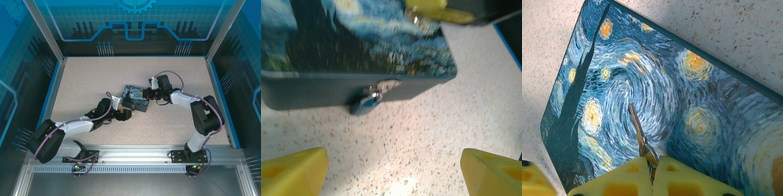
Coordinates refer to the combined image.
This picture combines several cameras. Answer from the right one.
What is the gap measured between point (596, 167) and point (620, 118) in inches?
1.44

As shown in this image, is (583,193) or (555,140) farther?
(555,140)

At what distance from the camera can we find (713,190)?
0.067 metres

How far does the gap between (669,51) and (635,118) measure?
1.49 inches

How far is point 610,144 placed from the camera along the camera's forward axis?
0.414ft

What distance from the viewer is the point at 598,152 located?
0.437 ft

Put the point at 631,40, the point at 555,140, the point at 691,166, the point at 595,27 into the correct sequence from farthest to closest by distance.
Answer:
1. the point at 555,140
2. the point at 595,27
3. the point at 631,40
4. the point at 691,166

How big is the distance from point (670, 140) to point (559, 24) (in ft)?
1.075

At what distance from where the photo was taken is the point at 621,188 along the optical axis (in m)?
0.074

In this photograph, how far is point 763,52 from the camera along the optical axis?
0.471 ft

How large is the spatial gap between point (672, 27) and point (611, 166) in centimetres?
13.0

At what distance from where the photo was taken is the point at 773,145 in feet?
0.235

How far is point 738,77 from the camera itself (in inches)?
3.20

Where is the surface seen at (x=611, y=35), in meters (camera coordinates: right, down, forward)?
(-0.025, -0.038, 0.131)

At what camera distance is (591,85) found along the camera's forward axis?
0.468 feet

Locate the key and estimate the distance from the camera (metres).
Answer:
(638, 131), 0.112 metres

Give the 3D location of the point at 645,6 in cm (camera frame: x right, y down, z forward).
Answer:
(-0.7, -9.3, 22.0)

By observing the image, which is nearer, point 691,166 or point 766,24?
point 691,166
